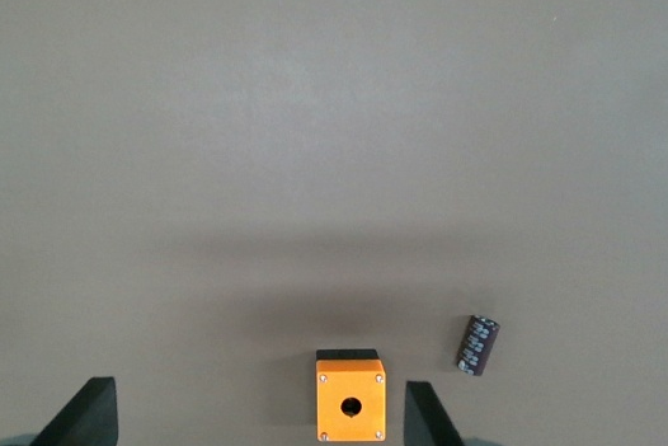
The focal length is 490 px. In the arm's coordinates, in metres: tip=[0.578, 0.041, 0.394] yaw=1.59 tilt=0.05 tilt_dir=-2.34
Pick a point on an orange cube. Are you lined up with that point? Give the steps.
Orange cube: at (351, 398)
Where the gripper would land: (296, 237)
Offset right in the image ≈ 0.058 m
Offset up in the image ≈ -0.170 m
Image right, in the arm's axes = (cos(yaw), sin(yaw)) = (cos(1.59), sin(1.59)) = (-0.019, 1.000)
Image up, in the arm's axes = (-sin(yaw), cos(yaw)) = (-1.000, -0.019)
Move = offset right × image right + offset up × image up = 0.058 × (-0.019, 1.000) + (-0.170) × (-1.000, -0.019) = (0.169, 0.061) m
Target = tip + move = (0.578, 0.041) + (0.169, 0.061) = (0.747, 0.102) m
Distance to move = √(0.169² + 0.061²) = 0.180 m
Lined up (within 0.02 m)? 0.180 ≥ 0.02, so no
